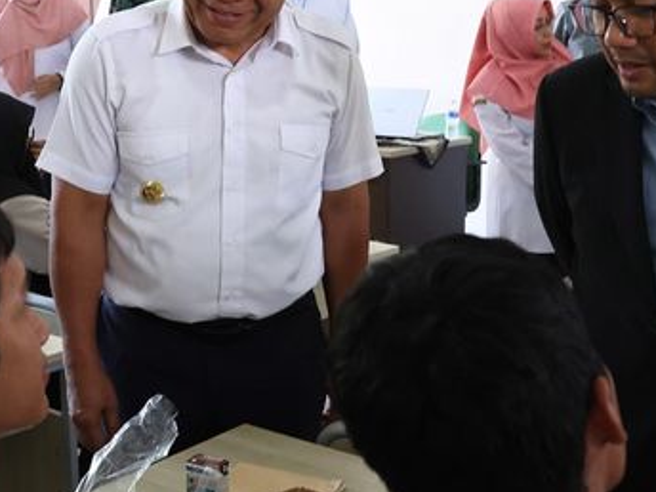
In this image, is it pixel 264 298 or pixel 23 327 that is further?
pixel 264 298

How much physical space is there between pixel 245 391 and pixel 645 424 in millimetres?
752

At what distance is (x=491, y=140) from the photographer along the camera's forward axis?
15.3ft

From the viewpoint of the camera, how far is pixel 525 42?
15.4 ft

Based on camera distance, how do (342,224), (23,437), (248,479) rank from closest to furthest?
(248,479) < (342,224) < (23,437)

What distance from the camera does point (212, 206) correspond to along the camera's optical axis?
2.16 m

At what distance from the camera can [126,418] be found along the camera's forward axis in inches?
88.2

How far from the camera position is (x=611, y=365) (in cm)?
184

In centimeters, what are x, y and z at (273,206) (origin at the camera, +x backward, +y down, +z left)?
(-219, -7, 10)

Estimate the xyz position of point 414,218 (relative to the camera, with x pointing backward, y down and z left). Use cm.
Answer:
(-516, -12, -37)

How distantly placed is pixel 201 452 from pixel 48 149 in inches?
23.4

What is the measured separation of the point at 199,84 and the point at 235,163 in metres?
0.15

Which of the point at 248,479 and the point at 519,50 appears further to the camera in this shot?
the point at 519,50

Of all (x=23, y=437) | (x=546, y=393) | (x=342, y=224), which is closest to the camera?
(x=546, y=393)

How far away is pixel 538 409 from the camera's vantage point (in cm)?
91

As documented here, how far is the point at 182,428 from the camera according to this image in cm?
221

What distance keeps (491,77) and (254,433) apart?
2939 mm

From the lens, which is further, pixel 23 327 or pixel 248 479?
pixel 248 479

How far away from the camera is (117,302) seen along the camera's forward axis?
2186 mm

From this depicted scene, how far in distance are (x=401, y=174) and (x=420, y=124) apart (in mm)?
989

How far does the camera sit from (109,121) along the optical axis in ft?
6.92

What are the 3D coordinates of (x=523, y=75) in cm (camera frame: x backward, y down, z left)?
(-470, -66, -76)

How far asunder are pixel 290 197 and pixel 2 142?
1.55m
